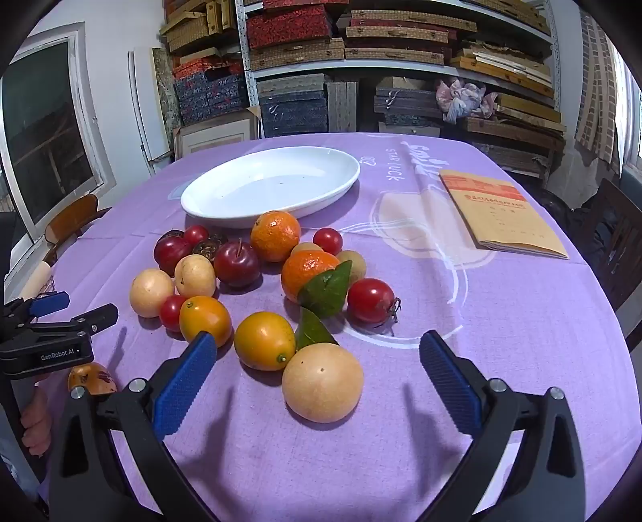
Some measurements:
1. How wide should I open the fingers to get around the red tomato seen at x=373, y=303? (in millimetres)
Looks like 36 millimetres.
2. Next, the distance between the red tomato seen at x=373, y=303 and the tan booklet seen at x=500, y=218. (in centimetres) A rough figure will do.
Looks like 24 centimetres.
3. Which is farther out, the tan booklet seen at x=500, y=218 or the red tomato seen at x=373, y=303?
I'd go with the tan booklet.
